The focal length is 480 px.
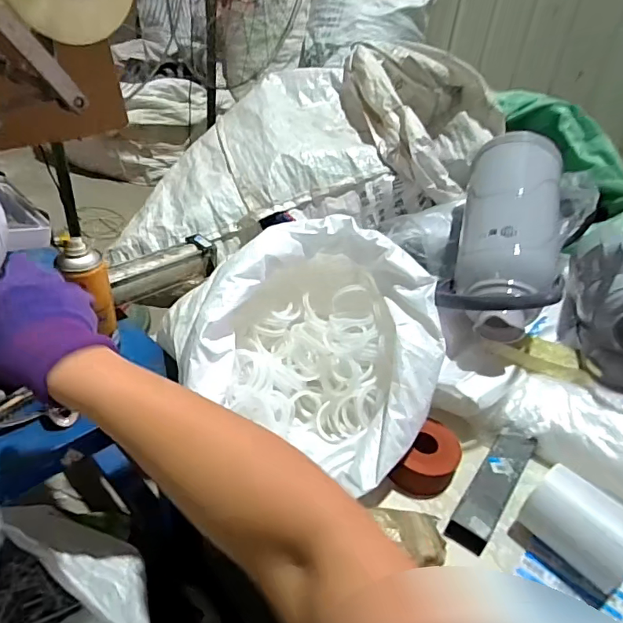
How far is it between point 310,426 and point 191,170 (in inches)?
25.75

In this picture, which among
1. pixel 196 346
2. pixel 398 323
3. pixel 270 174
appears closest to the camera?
pixel 196 346

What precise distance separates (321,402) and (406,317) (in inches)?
6.64

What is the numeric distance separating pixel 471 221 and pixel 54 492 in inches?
47.07

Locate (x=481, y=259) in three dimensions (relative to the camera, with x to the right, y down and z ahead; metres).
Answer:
(0.256, -0.079, 0.741)

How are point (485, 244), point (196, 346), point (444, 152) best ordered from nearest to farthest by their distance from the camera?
point (196, 346) → point (485, 244) → point (444, 152)

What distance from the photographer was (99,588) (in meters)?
0.656

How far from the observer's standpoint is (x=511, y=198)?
0.763 meters

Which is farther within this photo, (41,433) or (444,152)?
(444,152)

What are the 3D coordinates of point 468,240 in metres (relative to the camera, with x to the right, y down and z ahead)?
(0.249, -0.114, 0.778)

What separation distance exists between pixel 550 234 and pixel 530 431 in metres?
0.287

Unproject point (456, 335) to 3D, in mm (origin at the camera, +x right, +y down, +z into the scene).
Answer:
(232, 39, 782)

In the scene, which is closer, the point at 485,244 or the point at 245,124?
the point at 485,244

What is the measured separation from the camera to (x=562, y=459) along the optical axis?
0.681 metres

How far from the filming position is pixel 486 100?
135.4 centimetres

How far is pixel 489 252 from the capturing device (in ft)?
2.429

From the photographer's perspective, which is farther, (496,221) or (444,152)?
(444,152)

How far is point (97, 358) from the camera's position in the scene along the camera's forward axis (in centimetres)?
35.7

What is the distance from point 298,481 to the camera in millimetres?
310

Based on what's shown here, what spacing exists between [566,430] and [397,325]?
0.931ft

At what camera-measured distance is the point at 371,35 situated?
254.4cm

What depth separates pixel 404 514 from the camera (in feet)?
1.855

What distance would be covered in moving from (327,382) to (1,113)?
57.8 centimetres
